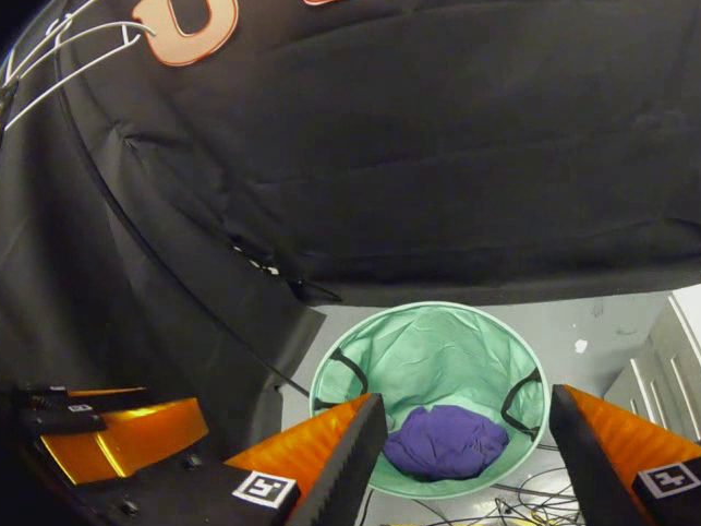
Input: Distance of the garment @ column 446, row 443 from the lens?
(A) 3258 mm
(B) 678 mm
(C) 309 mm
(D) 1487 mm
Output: B
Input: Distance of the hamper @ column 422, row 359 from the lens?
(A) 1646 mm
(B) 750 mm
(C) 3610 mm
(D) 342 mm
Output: B
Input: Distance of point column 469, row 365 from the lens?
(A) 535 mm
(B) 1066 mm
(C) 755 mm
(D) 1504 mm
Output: C
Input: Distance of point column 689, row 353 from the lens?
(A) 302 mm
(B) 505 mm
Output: A
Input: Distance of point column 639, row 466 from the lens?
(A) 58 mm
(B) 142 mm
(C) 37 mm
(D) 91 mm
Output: A
